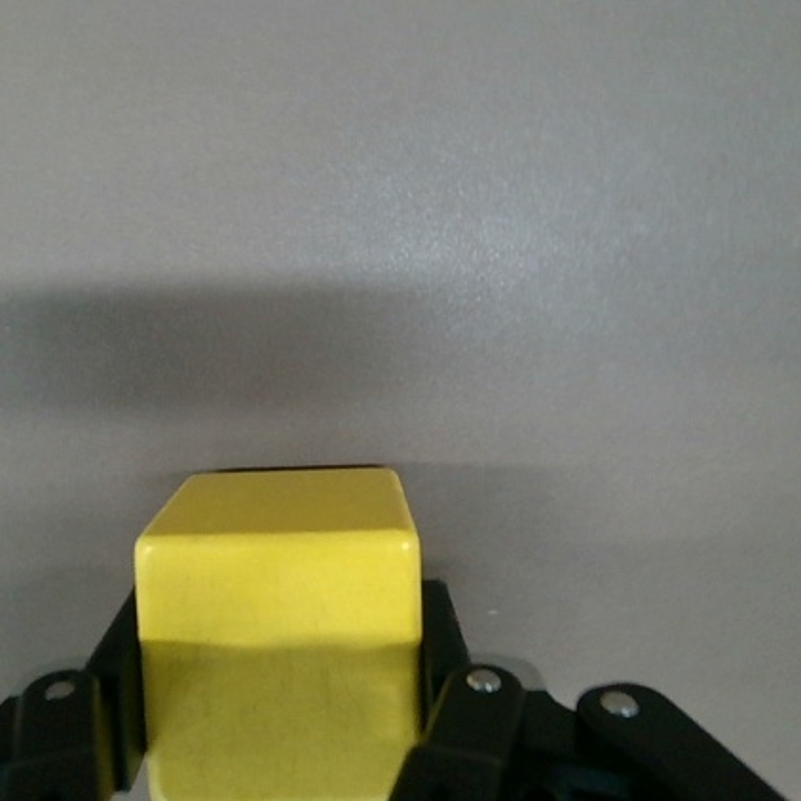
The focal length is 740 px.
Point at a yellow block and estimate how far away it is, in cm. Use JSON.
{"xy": [278, 577], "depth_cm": 12.8}
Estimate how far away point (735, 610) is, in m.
0.179
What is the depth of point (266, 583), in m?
0.128
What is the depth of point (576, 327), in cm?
17.4
